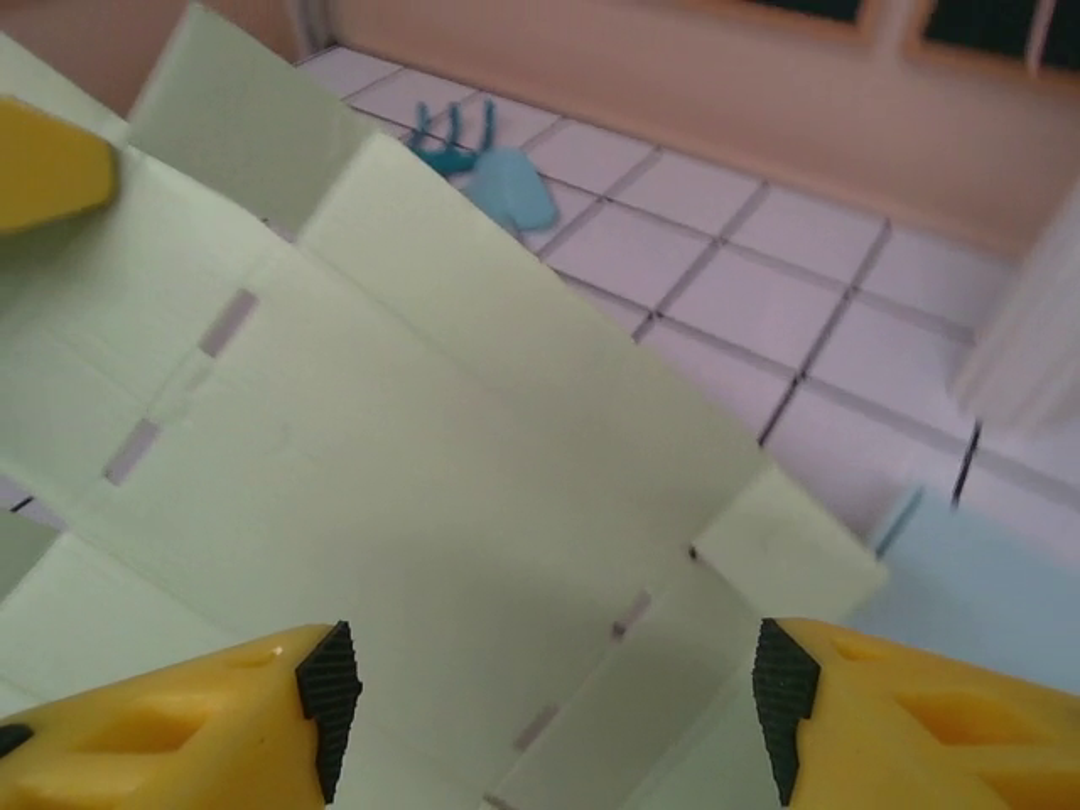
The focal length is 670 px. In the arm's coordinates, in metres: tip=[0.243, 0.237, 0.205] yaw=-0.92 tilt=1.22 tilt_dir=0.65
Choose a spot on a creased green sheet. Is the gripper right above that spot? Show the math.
Creased green sheet: at (424, 475)
Spot straight below the gripper: below the picture
Gap right in the picture ≈ -0.032 m
Gap up in the picture ≈ 0.067 m
Picture right, in the arm's axes = (cos(yaw), sin(yaw)) = (cos(-0.92), sin(-0.92)) = (0.606, -0.796)
Picture up, in the arm's axes = (-sin(yaw), cos(yaw)) = (0.796, 0.606)
Move = gap right * picture right + gap up * picture up = -0.032 * (0.606, -0.796) + 0.067 * (0.796, 0.606) = (0.034, 0.066) m
Goal = tip + move = (0.243, 0.237) + (0.034, 0.066) = (0.277, 0.303) m
Length of the move = sqrt(0.034^2 + 0.066^2) = 0.074 m
Lined up (within 0.02 m)? 0.074 >= 0.02, so no
